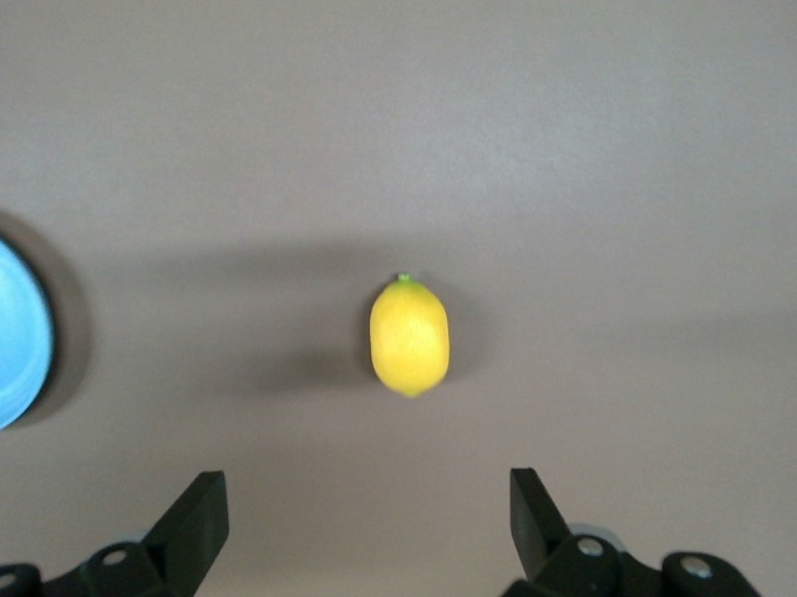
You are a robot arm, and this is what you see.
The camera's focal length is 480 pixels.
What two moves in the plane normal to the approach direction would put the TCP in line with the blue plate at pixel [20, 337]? left by 30.1 cm, up by 0.2 cm
